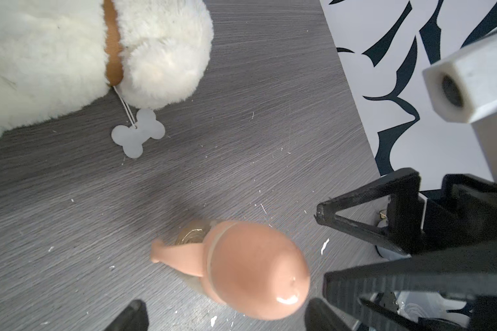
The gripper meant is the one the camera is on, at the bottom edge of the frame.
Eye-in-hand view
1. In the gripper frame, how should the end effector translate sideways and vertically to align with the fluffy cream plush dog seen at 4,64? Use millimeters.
left by 135 millimeters / up by 91 millimeters
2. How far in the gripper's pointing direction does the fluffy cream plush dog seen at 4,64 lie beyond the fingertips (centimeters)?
approx. 9 centimeters
